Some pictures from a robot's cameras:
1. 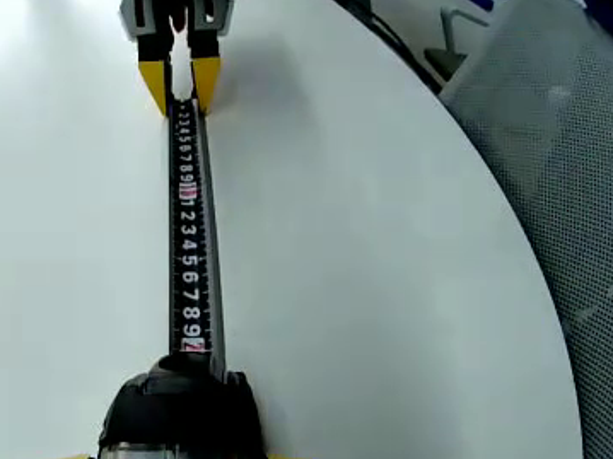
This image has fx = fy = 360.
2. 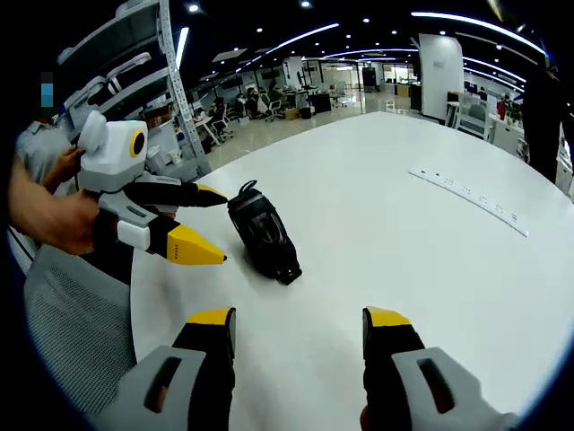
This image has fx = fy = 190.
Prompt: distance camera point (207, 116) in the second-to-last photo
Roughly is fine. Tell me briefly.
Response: Close to 11 inches.

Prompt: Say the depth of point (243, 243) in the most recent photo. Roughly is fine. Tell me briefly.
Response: It's about 11 inches away.

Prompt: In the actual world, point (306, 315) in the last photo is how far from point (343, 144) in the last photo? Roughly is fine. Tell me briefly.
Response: ~18 inches

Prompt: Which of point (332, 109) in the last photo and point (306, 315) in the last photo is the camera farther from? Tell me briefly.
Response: Point (332, 109) in the last photo is the farther one.

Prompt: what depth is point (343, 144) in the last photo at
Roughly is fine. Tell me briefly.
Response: About 19 inches from the camera.

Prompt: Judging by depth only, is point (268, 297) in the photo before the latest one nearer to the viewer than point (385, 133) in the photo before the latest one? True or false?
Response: true

